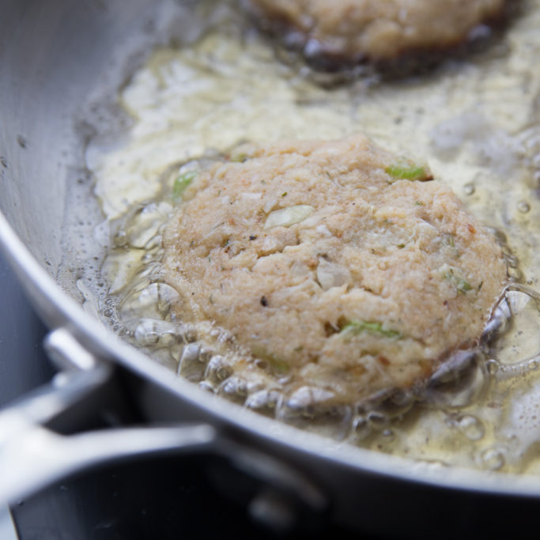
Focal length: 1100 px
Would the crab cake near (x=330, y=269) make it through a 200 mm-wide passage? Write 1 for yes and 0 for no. 1
